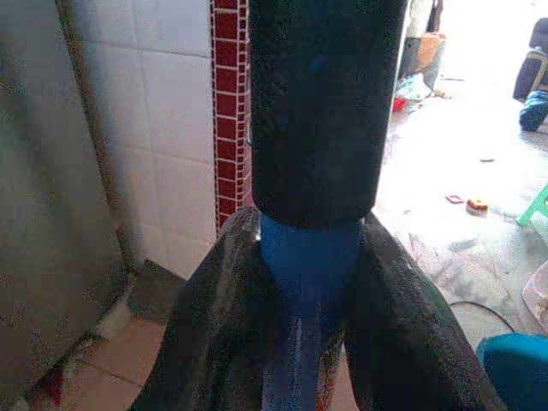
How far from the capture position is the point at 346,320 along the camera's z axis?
78 mm

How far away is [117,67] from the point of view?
750 mm

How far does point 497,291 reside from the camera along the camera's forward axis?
1130mm

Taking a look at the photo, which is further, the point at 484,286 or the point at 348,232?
the point at 484,286

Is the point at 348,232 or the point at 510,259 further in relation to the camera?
the point at 510,259

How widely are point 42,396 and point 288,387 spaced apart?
98.0 cm

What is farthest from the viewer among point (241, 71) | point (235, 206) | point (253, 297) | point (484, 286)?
point (484, 286)

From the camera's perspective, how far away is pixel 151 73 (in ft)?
2.38

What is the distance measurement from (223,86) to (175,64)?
11.2cm

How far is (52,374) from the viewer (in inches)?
32.99

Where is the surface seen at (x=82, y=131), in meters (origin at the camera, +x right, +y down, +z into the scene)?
(-0.410, -0.150, 0.750)

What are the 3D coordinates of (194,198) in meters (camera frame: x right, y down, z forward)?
(-0.188, -0.008, 0.834)

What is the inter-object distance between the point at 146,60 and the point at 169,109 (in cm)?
10.3

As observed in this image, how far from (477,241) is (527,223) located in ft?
0.99

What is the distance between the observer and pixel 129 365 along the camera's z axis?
0.86m

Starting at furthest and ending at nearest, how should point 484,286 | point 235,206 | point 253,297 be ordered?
point 484,286, point 235,206, point 253,297

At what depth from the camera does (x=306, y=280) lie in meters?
0.07

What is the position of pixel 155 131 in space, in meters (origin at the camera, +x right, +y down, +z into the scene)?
(-0.268, -0.159, 0.793)

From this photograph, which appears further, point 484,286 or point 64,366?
point 484,286

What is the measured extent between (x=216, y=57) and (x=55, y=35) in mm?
301

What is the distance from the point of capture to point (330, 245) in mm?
63

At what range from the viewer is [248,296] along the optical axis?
0.06m

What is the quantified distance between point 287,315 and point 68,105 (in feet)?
2.58
